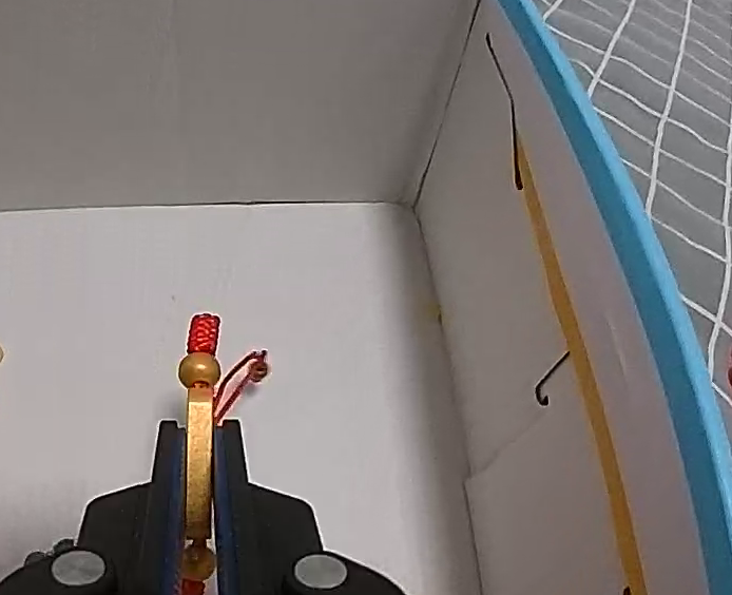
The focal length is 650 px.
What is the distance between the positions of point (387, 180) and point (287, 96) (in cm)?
6.0

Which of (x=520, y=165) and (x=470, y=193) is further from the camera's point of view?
(x=470, y=193)

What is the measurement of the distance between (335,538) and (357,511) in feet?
0.04

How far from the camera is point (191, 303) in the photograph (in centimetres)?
22.3

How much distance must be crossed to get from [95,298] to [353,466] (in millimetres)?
108

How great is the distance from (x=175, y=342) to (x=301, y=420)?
5.1 centimetres

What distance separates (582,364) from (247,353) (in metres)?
0.12

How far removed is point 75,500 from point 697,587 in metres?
0.17

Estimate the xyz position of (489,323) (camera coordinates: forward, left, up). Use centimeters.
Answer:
(19.6, -3.8, -0.8)

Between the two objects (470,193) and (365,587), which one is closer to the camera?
(365,587)

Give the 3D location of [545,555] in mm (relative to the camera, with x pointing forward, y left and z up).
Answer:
(154, -49, -65)

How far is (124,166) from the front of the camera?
0.22 metres

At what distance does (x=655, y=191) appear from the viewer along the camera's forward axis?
0.32 metres

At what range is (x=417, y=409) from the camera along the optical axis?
21.9 cm

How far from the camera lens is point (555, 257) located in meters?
0.15

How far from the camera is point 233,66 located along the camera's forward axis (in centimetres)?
19.3

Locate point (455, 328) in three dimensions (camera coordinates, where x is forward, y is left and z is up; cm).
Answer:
(22.6, -3.1, -1.1)

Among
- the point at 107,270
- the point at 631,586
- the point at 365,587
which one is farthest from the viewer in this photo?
the point at 107,270

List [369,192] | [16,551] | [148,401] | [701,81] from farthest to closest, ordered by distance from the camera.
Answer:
[701,81] → [369,192] → [148,401] → [16,551]

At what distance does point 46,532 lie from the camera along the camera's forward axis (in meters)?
0.17

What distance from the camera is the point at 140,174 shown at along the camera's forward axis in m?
0.23

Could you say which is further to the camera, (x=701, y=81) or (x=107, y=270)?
(x=701, y=81)

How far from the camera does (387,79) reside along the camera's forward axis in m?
0.21
